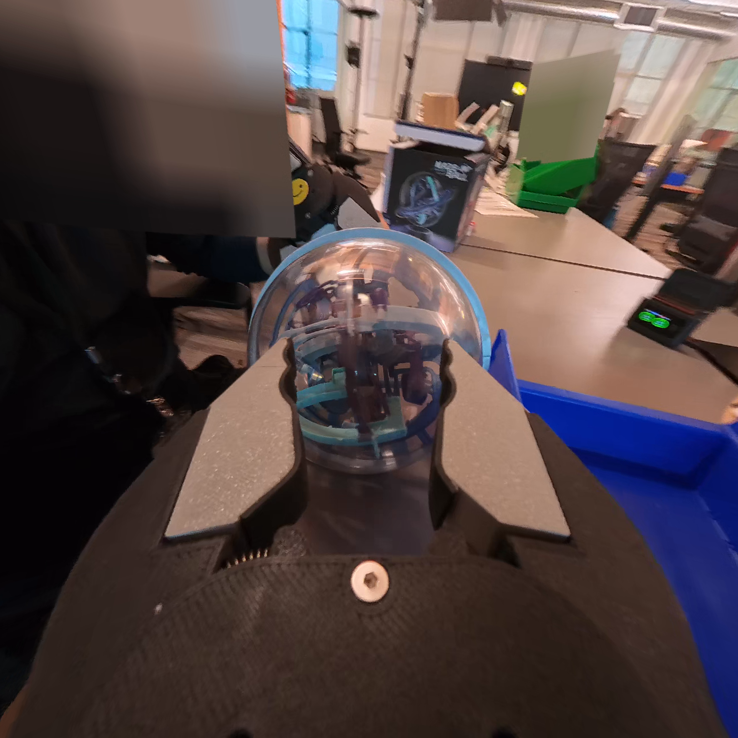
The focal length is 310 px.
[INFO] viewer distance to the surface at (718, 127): 4856 mm
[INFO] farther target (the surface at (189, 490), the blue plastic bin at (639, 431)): the blue plastic bin at (639, 431)
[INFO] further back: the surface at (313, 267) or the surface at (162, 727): the surface at (313, 267)
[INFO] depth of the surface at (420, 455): 165 mm
